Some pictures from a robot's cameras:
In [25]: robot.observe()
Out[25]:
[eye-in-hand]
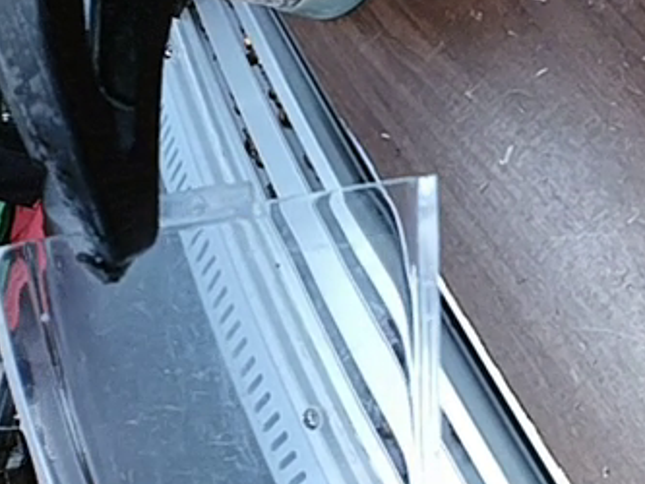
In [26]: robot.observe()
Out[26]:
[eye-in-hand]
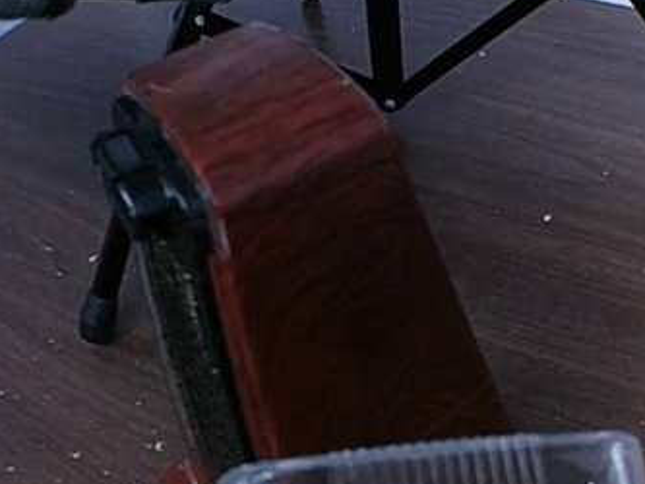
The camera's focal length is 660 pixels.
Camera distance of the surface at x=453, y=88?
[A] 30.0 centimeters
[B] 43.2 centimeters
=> B
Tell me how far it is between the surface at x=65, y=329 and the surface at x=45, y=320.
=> 1.7 centimeters
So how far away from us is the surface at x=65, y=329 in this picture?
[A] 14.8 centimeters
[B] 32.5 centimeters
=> B
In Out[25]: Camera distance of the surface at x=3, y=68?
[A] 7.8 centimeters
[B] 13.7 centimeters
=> A
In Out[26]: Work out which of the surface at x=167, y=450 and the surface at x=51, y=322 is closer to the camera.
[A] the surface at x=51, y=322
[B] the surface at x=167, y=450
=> B
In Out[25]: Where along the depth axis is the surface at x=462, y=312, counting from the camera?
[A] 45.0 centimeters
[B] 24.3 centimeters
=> B
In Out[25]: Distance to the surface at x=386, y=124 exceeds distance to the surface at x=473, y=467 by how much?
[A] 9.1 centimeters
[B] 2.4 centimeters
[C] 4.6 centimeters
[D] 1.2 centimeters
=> C
